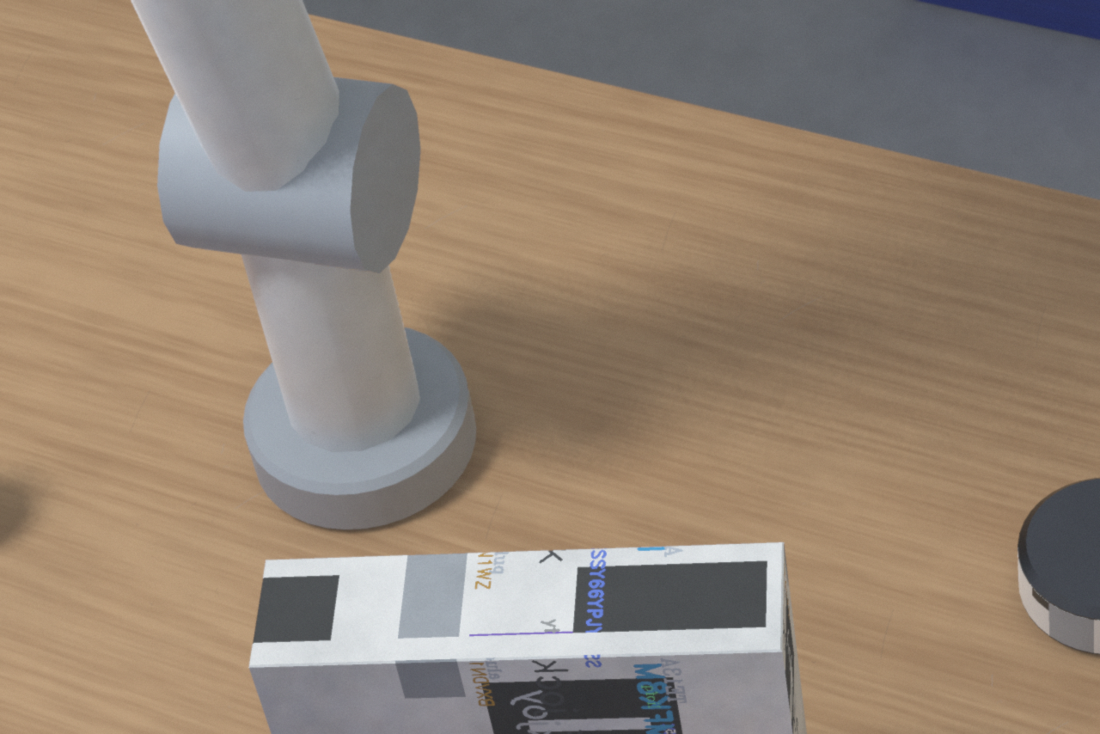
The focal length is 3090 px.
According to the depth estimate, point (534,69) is 1.76 m from the camera.
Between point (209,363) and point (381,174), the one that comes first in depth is point (381,174).
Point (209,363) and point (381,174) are 0.26 m apart.
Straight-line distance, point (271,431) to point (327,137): 0.22 m.
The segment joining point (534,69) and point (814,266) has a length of 0.23 m.
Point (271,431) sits 1.55 m from the camera.
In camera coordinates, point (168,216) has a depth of 1.42 m.
